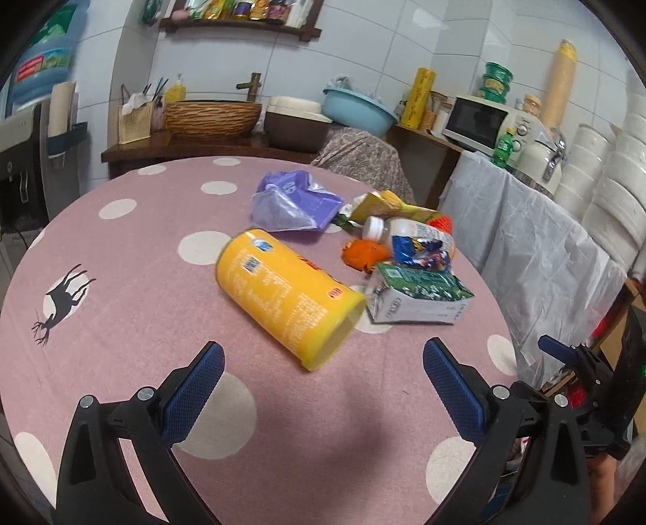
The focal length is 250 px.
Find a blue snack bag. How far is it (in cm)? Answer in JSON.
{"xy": [420, 250], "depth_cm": 26.8}
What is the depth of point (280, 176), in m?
0.358
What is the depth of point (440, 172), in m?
1.091
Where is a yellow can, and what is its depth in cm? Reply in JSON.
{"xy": [289, 295], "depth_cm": 16.3}
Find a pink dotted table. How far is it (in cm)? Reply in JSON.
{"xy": [121, 323], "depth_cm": 16.1}
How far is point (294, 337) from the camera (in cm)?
15.8
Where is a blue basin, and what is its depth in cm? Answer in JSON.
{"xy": [359, 107], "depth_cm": 80.3}
